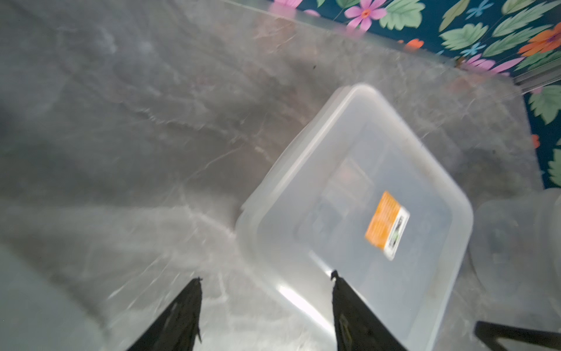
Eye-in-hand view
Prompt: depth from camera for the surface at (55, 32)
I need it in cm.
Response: Maybe 17.5 cm.

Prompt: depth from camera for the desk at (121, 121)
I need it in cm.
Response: Maybe 17.8 cm.

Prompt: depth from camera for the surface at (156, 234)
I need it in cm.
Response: Maybe 17.3 cm.

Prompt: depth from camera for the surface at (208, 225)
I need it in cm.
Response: Maybe 18.7 cm.

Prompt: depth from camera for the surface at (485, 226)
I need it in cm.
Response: Maybe 31.5 cm.

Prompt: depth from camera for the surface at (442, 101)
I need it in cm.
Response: Maybe 33.5 cm.

